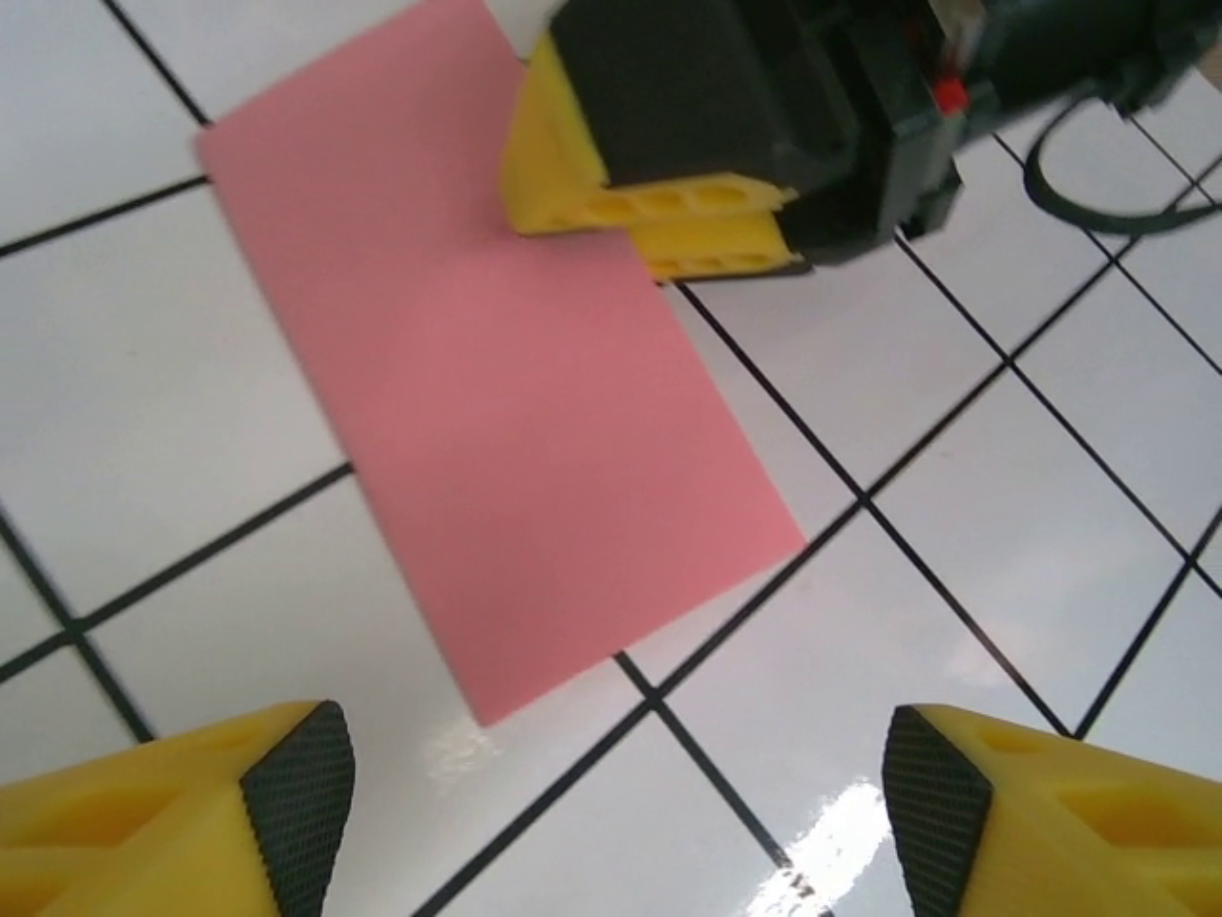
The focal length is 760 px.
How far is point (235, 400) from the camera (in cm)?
20.2
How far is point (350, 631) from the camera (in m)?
0.189
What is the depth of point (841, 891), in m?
0.200
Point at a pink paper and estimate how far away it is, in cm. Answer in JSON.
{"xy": [566, 486], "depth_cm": 19.3}
